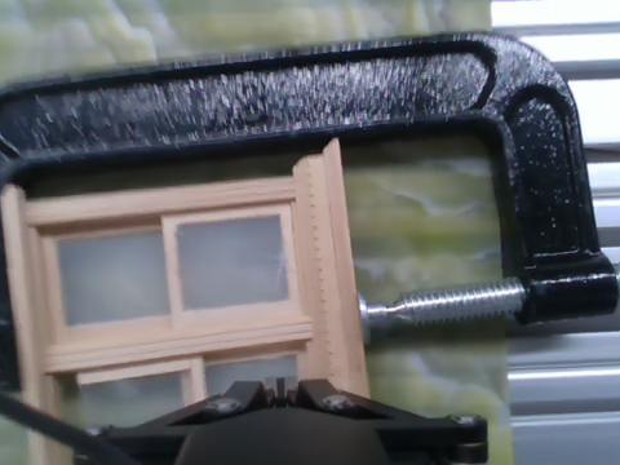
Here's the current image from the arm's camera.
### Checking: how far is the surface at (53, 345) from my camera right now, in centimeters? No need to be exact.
25cm

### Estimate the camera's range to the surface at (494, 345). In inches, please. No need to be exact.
11in

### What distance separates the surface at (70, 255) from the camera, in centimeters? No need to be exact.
26cm

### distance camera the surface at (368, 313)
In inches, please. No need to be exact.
10in

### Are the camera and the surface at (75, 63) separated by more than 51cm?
no

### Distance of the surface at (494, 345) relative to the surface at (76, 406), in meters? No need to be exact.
0.20m

